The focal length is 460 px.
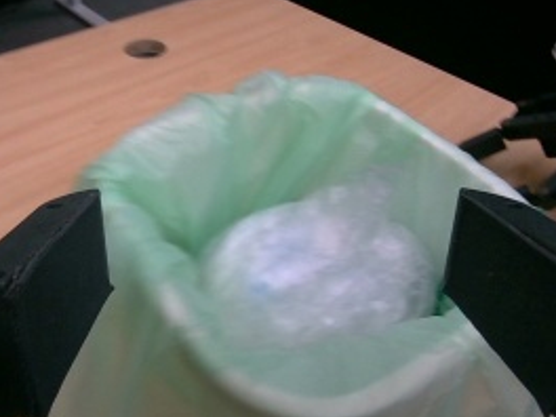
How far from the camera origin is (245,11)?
2.079 feet

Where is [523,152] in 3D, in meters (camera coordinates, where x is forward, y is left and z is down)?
(0.459, -0.235, -0.054)

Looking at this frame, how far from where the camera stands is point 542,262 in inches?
3.07

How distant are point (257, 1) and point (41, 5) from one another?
1.850m

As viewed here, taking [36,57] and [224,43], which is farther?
[224,43]

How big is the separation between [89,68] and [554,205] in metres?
0.463

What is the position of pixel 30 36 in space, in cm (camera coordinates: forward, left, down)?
(182.9, 103.4, -71.8)

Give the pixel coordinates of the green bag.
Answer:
(270, 156)

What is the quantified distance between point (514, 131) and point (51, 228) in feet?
1.335

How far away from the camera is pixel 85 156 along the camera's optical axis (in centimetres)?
38.9

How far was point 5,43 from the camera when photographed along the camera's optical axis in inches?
69.84

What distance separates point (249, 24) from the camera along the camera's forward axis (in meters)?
0.607

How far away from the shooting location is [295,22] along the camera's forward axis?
2.055 ft

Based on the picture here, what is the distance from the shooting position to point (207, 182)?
246mm

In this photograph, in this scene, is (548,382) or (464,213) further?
(464,213)

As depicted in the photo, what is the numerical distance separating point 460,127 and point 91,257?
1.530 feet

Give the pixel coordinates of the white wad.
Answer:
[316, 268]

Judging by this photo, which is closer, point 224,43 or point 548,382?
point 548,382

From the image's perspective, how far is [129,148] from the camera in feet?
0.720
